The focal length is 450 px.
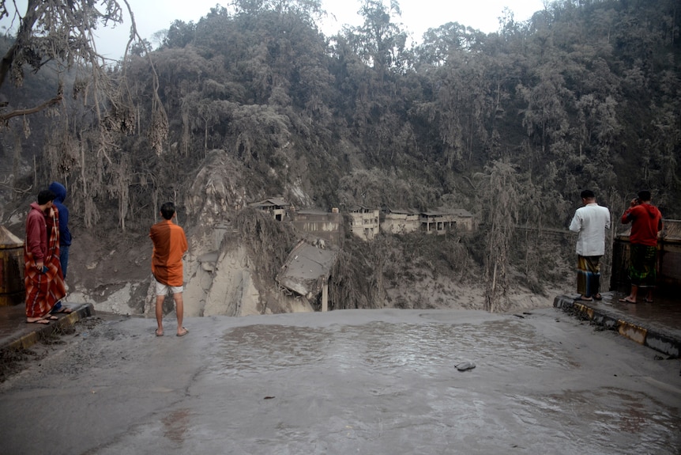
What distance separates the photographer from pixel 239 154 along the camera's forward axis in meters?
34.1

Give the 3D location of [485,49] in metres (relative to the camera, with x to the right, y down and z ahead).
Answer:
(16.49, -20.22, 51.69)

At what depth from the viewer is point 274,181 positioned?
111 ft

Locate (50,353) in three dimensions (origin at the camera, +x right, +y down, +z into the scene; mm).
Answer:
(-2763, 1199, 4336)

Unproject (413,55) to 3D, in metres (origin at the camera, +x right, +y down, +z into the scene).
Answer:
(8.04, -18.86, 50.00)

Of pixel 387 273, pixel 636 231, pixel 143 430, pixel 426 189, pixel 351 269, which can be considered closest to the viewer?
pixel 143 430

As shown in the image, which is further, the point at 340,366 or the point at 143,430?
the point at 340,366

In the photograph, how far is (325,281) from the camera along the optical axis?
2052 cm

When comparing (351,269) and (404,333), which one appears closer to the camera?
(404,333)

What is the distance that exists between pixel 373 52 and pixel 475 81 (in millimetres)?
11027

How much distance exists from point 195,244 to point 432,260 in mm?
17400

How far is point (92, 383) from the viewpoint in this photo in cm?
358

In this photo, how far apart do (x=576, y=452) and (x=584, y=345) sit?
253 centimetres

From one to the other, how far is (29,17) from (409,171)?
3896 centimetres

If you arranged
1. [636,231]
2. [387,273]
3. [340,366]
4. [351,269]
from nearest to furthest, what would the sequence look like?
[340,366] → [636,231] → [351,269] → [387,273]

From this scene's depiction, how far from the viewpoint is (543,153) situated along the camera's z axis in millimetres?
43344

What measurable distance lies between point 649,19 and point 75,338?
62908 mm

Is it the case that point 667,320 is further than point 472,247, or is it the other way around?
point 472,247

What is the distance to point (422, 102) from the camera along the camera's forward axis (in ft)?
153

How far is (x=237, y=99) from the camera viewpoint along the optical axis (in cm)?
3791

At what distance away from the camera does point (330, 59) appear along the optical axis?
156ft

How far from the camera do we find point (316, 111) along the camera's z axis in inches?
1661

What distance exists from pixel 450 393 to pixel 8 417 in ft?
9.72
